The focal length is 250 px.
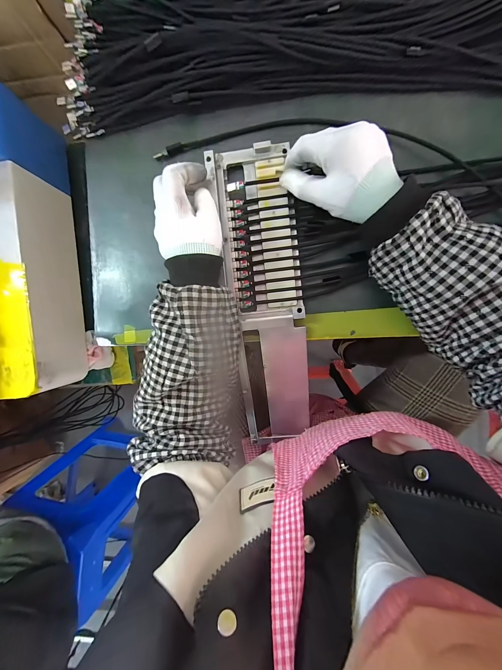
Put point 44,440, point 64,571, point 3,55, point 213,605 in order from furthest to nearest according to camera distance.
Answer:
point 44,440 → point 64,571 → point 3,55 → point 213,605

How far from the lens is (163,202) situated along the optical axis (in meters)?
0.258

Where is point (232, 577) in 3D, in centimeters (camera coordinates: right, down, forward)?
(-1.3, 16.3, 17.0)

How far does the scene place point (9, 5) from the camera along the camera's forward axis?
361 mm

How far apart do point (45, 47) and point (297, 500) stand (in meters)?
0.728

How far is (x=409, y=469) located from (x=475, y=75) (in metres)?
0.404

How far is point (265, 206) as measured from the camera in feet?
0.982

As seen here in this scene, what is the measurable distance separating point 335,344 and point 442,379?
0.371 metres

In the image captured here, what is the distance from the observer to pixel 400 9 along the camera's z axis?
266 mm

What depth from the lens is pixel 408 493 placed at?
6.67 inches

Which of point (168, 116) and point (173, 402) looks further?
point (168, 116)

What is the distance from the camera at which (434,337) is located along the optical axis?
270mm

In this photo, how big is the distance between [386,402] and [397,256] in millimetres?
305

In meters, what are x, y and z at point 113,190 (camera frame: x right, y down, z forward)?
(-0.174, -0.183, 0.322)

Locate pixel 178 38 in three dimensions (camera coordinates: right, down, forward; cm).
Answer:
(-7.9, -32.0, 27.4)

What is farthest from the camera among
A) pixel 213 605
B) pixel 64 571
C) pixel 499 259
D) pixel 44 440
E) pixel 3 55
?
pixel 44 440

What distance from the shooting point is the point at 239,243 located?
1.002 feet

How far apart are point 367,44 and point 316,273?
9.54 inches

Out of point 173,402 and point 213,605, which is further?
point 173,402

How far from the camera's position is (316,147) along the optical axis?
0.239m

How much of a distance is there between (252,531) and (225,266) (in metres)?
0.260

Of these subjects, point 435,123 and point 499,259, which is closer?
point 499,259

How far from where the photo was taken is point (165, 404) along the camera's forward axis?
27.7 centimetres
